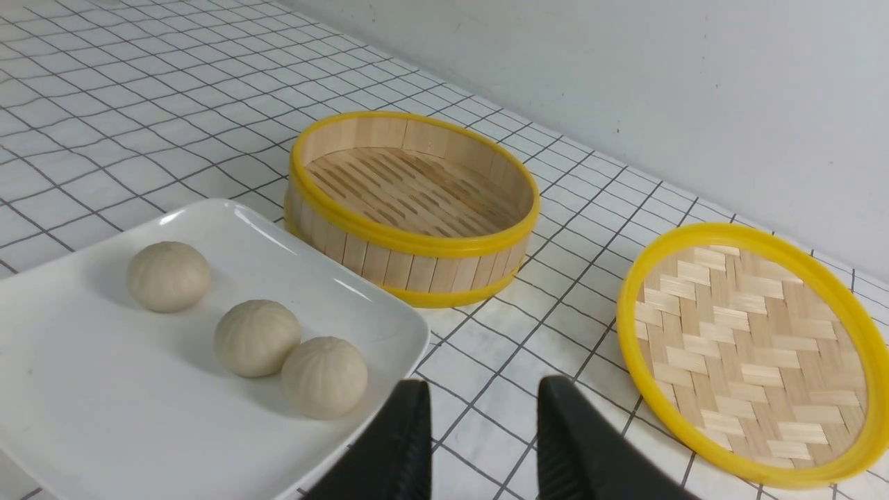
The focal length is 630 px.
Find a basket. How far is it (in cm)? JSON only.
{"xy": [412, 202], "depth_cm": 58.1}
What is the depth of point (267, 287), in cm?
47.7
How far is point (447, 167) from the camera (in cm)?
64.4
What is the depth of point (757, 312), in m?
0.518
